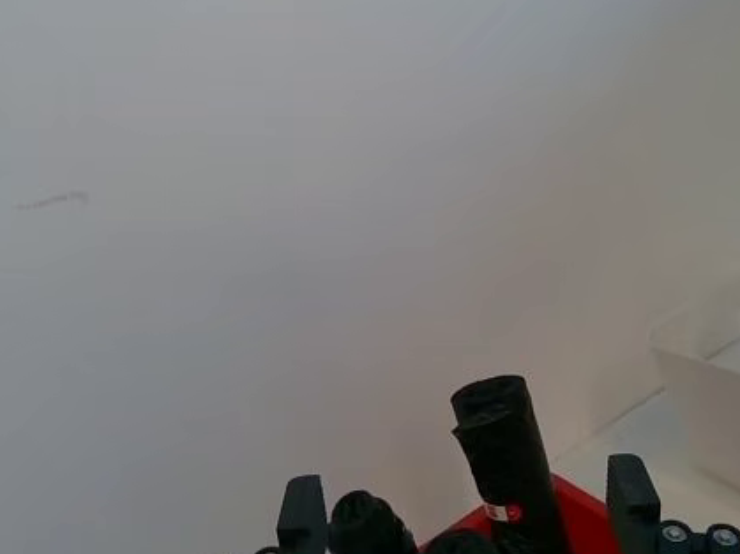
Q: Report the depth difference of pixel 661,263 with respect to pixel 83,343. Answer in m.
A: Roughly 0.173 m
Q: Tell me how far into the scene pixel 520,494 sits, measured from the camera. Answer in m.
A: Roughly 0.409 m
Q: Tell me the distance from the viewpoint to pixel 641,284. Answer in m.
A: Roughly 0.624 m
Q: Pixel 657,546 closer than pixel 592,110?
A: Yes
